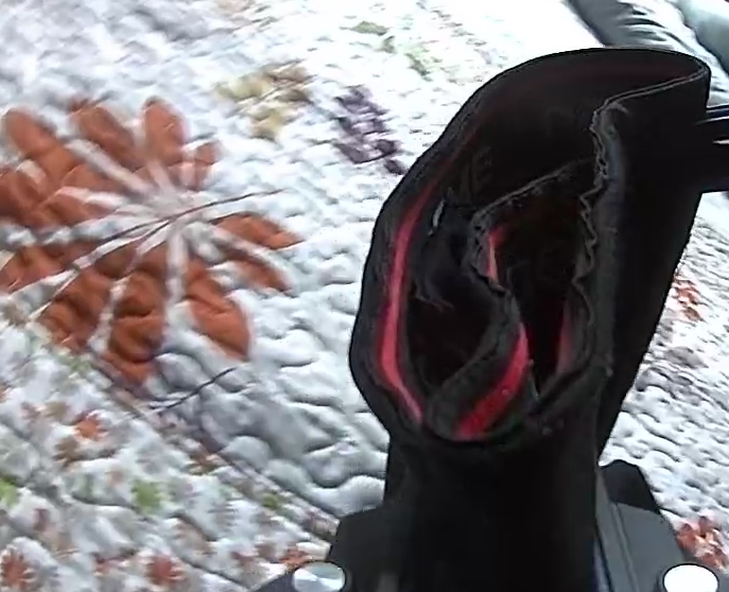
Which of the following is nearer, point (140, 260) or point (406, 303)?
point (406, 303)

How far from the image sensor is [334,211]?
15.23 inches

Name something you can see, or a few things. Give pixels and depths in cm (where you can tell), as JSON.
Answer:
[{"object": "black pants", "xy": [500, 286]}, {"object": "quilted bed", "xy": [22, 138], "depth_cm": 28.0}]

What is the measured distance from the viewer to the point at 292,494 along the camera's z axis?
0.271 meters

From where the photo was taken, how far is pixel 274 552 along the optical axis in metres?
0.251

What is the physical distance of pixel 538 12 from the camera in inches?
37.17

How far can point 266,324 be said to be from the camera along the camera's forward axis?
1.025 ft

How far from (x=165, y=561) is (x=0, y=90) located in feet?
0.770

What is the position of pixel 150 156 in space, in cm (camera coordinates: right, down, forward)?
(-11.4, -7.1, 32.2)

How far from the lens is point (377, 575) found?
8.5cm

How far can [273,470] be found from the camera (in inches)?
10.76

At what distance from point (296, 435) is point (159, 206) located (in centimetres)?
12.8

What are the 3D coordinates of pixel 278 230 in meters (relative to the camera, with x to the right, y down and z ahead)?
(-0.047, -0.035, 0.349)

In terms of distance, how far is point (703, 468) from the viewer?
445mm

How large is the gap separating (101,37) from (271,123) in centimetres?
12.3

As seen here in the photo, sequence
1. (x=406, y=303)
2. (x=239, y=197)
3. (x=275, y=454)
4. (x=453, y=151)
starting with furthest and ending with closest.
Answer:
(x=239, y=197), (x=275, y=454), (x=453, y=151), (x=406, y=303)

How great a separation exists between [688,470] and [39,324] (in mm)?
438

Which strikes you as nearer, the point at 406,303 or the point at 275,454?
the point at 406,303
